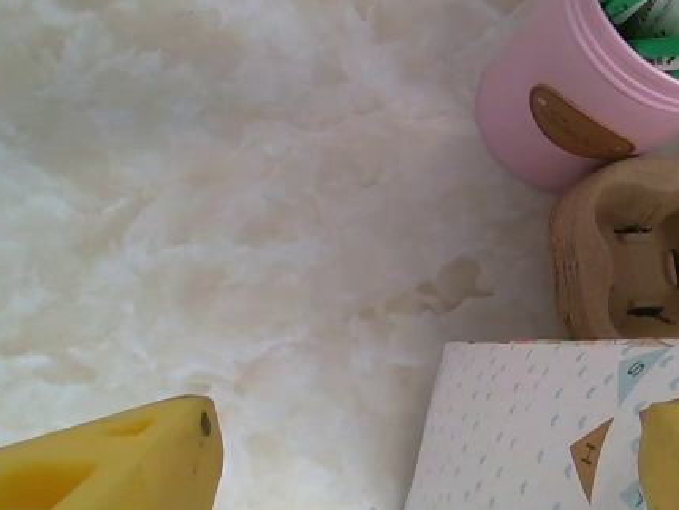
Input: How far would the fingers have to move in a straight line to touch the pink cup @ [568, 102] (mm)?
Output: 223 mm
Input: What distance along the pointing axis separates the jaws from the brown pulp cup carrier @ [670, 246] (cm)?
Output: 23.5 cm
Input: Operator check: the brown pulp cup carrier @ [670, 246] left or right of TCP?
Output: right
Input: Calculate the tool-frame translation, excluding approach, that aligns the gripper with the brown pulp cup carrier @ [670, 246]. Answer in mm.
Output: right 135 mm, down 103 mm
